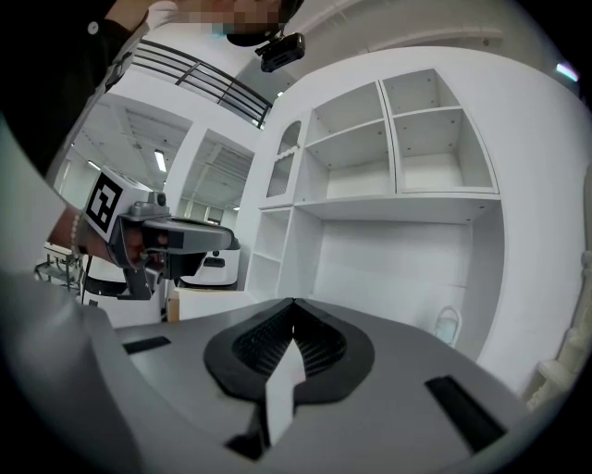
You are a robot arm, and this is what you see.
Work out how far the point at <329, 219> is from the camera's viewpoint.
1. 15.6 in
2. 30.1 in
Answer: 2
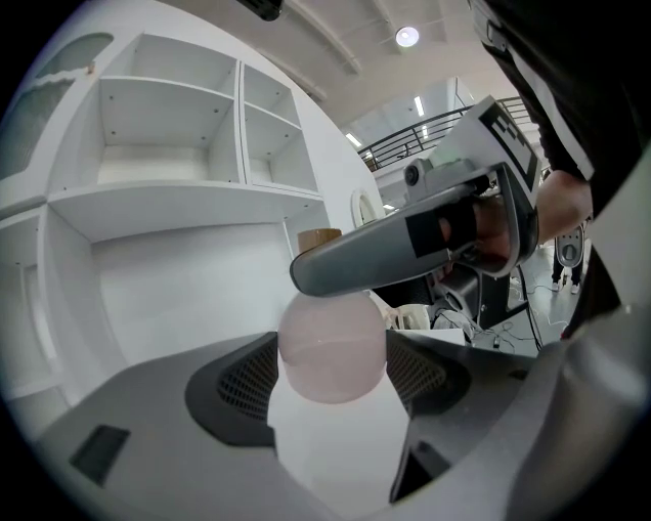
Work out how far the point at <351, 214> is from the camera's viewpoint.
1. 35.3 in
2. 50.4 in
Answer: 2
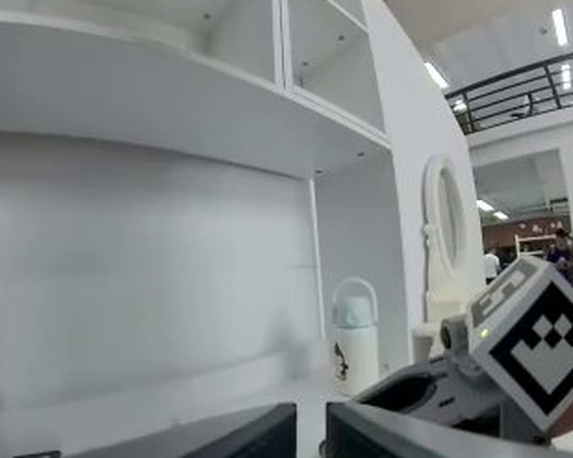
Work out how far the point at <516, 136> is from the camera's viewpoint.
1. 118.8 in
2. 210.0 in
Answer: 1
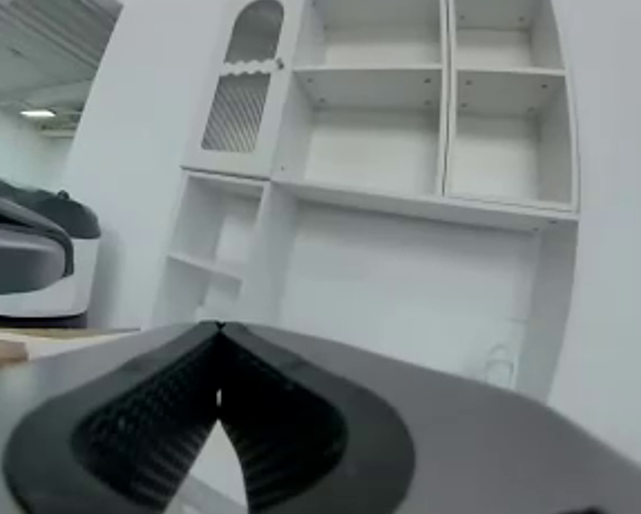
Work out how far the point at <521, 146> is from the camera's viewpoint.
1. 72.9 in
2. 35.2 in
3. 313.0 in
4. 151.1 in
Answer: 2
